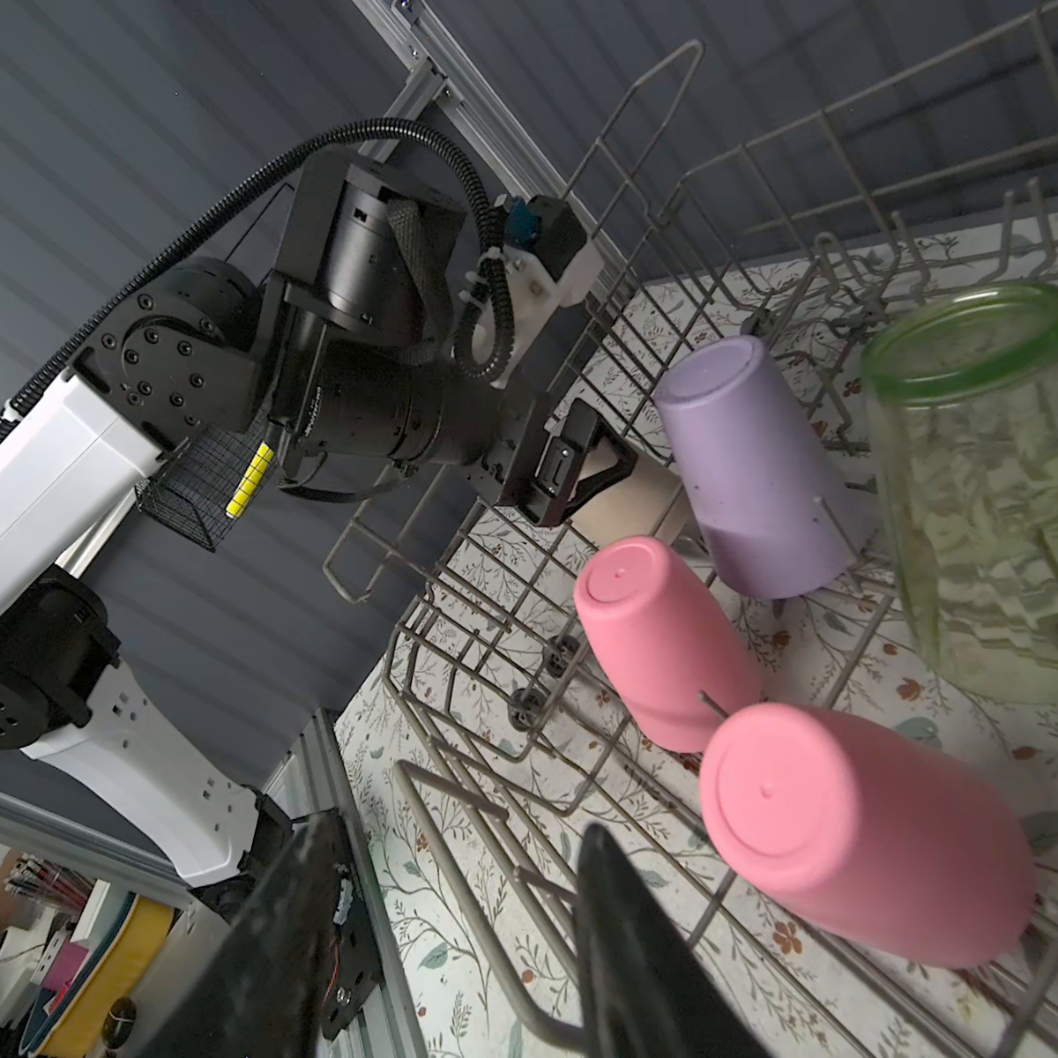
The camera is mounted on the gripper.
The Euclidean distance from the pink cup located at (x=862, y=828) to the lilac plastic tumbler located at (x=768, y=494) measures 0.170 m.
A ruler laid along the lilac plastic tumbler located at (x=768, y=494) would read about 0.140 m.
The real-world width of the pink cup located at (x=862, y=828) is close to 0.066 m.
